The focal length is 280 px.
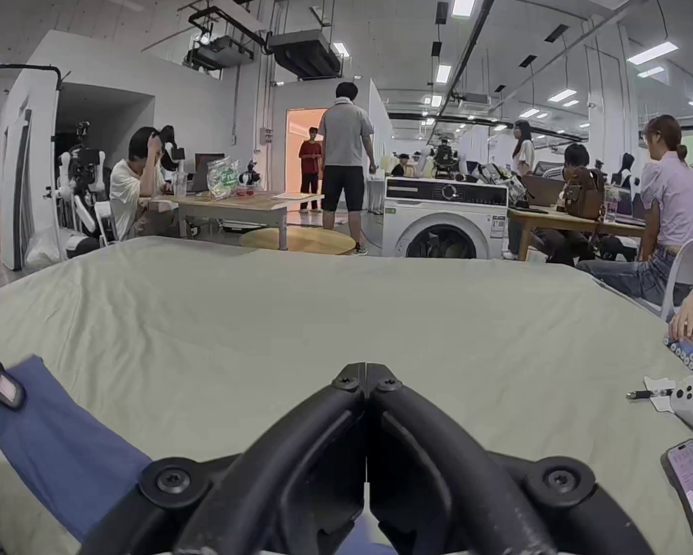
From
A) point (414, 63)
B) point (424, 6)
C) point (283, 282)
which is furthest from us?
point (414, 63)

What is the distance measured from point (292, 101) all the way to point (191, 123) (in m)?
2.41

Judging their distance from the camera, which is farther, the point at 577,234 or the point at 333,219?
the point at 333,219

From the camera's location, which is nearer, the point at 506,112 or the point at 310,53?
the point at 310,53

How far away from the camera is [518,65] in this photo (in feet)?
17.58

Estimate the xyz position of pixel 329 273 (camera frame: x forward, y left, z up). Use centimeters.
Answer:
(82.8, 5.0, 1.1)

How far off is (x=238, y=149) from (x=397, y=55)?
4942 mm

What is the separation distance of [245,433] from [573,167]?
2.46 meters

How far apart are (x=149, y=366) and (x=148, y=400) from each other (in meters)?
0.08

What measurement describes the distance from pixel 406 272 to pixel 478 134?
7461 millimetres

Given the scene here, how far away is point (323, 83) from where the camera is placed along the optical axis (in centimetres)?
533.4

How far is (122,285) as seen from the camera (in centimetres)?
61.9

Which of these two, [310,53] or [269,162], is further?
[269,162]

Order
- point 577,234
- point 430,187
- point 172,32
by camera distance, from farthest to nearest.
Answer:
1. point 172,32
2. point 577,234
3. point 430,187

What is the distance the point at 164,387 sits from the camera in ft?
1.10

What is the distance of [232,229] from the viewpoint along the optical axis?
3931 mm

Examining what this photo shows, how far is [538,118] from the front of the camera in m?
5.74

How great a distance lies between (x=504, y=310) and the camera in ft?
1.90

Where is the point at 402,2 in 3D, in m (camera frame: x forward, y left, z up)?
(4.041, -1.164, 6.071)

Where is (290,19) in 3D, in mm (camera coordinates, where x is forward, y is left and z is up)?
(4479, 1436, 5847)

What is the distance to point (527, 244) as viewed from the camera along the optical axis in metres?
1.18

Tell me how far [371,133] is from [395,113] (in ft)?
17.61

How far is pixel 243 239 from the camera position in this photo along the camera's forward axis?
1797 mm
